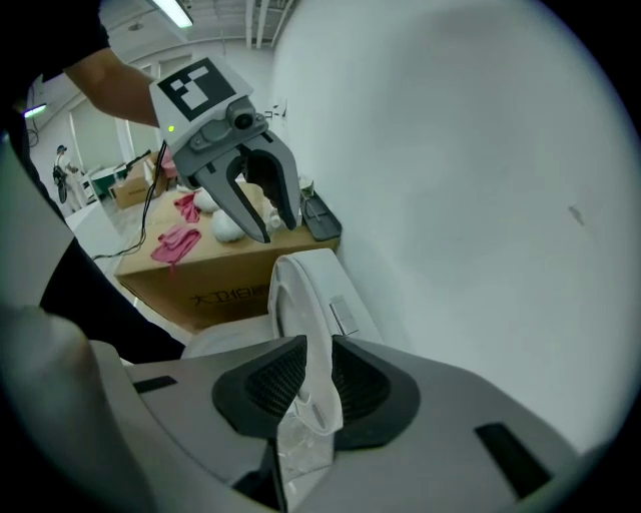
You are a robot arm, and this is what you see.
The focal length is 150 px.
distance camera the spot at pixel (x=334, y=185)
53.0 centimetres

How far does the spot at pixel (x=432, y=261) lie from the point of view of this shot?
24.1 centimetres

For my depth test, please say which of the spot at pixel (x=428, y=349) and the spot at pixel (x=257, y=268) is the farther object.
the spot at pixel (x=257, y=268)

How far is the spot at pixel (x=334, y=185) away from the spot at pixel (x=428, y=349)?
57.0 centimetres

